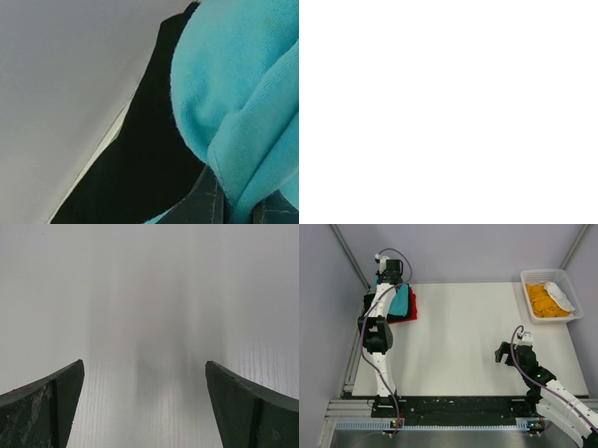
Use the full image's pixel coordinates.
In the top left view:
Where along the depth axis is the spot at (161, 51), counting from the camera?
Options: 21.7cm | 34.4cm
34.4cm
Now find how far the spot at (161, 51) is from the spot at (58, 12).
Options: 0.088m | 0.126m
0.088m
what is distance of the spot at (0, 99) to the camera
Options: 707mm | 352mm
352mm
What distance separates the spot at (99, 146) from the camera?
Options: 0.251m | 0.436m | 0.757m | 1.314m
0.436m
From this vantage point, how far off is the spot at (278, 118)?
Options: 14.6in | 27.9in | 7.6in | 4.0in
4.0in
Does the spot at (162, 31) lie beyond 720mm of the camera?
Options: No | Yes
No
